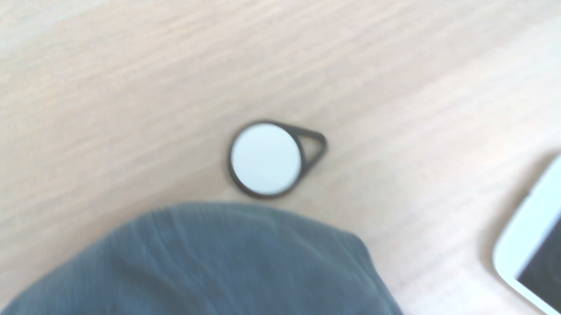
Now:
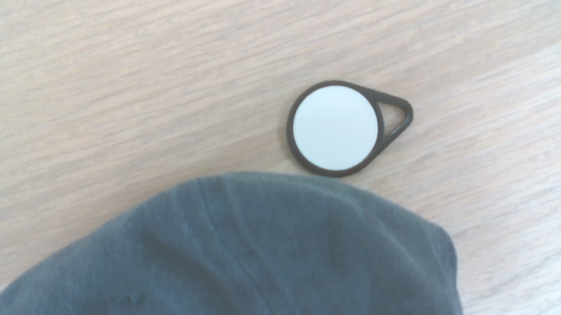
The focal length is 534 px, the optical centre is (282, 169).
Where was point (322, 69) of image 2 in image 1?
[253, 111]
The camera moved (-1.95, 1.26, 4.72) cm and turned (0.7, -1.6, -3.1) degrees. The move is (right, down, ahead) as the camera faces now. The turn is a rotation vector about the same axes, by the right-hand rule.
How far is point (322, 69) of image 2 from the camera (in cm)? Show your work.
Match in image 1: (253, 111)
Lens distortion: small
With the camera's turn undone = (253, 111) rotated by (-0.7, 1.6, 3.1) degrees = (271, 117)
Shift in x = 271 - 322 = -51 px
Pixels from centre = 271 - 282 = -11 px
Depth = (focal length · move right - pixels from centre · move ahead) / shift = (534 · (-1.95) - (-11) · 4.72) / (-51) = (-1041.3 - (-51.92)) / (-51) = -989.38 / (-51) = 19.4 cm
